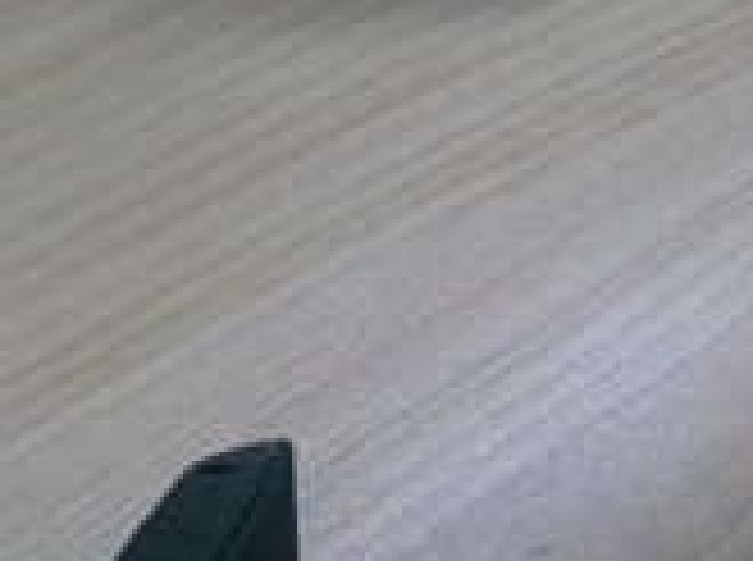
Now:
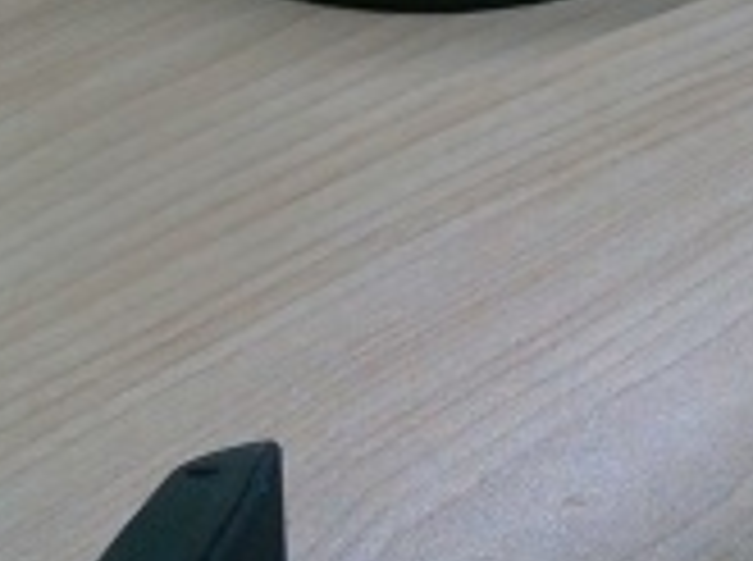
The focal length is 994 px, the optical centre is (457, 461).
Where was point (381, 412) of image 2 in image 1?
[320, 451]
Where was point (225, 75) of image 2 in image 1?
[141, 49]
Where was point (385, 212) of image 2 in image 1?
[324, 208]
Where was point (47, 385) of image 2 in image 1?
out of view
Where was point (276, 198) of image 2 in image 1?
[198, 194]
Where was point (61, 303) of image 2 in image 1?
out of view
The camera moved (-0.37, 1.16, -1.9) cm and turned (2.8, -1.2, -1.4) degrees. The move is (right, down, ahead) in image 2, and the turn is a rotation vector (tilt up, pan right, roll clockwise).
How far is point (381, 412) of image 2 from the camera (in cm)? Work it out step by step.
In image 1: (320, 451)
Lens distortion: small
With the camera's turn undone = (320, 451) rotated by (-2.8, 1.2, 1.4) degrees = (341, 496)
Shift in y = 496 − 412 = 84 px
Pixels from centre = 496 − 461 = 35 px
Depth = (focal length × move down − pixels from centre × move ahead) ÷ shift = (994 × 1.16 − 35 × (-1.9)) ÷ 84 = (1153.04 − (-66.5)) ÷ 84 = 1219.54 ÷ 84 = 14.5 cm
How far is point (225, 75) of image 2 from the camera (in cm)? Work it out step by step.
In image 1: (141, 49)
Lens distortion: small
With the camera's turn undone = (141, 49) rotated by (-2.8, 1.2, 1.4) degrees = (179, 100)
Shift in x = 179 − 225 = -46 px
Pixels from centre = 179 − 457 = -278 px
Depth = (focal length × move right − pixels from centre × move ahead) ÷ shift = (994 × (-0.37) − (-278) × (-1.9)) ÷ (-46) = (-367.78 − 528.2) ÷ (-46) = -895.98 ÷ (-46) = 19.5 cm
